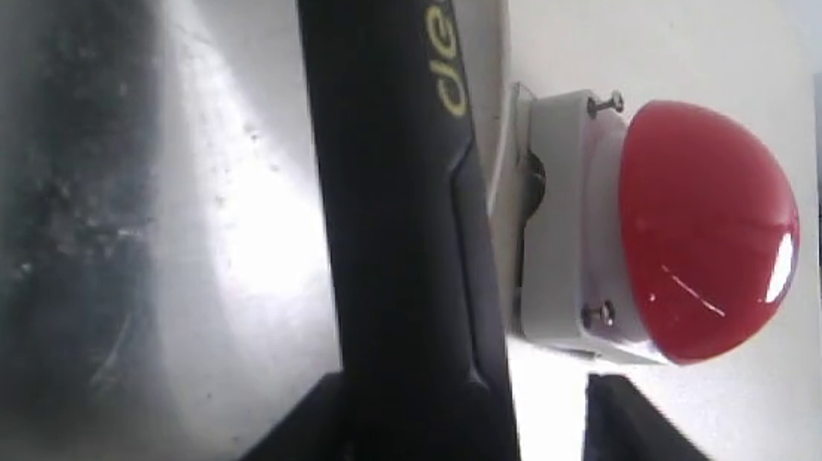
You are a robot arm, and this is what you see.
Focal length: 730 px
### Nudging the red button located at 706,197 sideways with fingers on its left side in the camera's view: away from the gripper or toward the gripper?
away from the gripper

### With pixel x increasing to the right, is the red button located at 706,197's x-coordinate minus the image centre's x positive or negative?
positive

